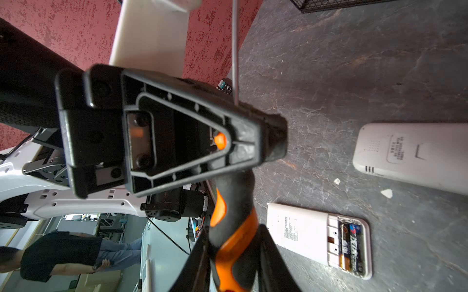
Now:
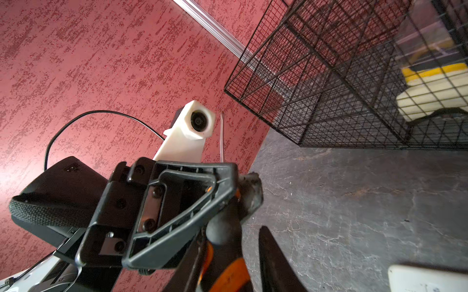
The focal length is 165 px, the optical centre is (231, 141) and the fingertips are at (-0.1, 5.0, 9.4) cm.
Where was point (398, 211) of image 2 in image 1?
[394, 75]
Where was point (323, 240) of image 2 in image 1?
[305, 113]
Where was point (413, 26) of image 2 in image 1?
out of view
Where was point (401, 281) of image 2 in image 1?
[369, 135]
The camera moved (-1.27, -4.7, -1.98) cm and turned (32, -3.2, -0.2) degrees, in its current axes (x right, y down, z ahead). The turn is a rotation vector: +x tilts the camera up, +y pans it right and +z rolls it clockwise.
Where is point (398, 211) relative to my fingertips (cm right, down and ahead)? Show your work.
In image 1: (394, 75)
Lens distortion: small, but non-square pixels can throw off triangulation
Depth by eye ~ 21.3 cm
Right of the camera ~ 21.8 cm
Down from the camera ~ 8.5 cm
Offset = (right, down, depth) - fingertips = (21.8, 8.5, 21.3) - (-0.1, 5.0, 9.4) = (21.9, 3.5, 11.9) cm
If I closed now, would that point be between the fingertips? no
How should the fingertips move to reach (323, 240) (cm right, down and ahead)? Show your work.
In image 1: (305, 113)
Lens distortion: small, but non-square pixels can throw off triangulation
Depth by eye ~ 27.2 cm
Right of the camera ~ 15.3 cm
Down from the camera ~ 15.4 cm
Offset = (right, down, depth) - fingertips = (15.3, 15.4, 27.2) - (-0.1, 5.0, 9.4) = (15.4, 10.4, 17.8) cm
If I closed now, would that point be between the fingertips? no
